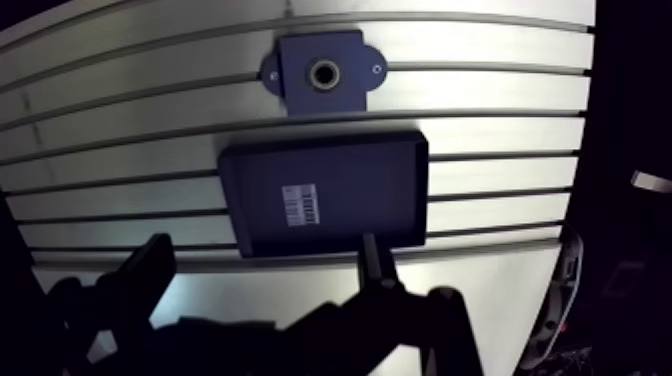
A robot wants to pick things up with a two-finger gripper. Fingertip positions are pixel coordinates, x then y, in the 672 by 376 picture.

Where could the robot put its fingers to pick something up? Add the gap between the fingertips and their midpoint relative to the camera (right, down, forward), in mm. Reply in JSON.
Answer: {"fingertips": [[331, 236], [333, 257]], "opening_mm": 30, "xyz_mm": [1, 56, 440]}

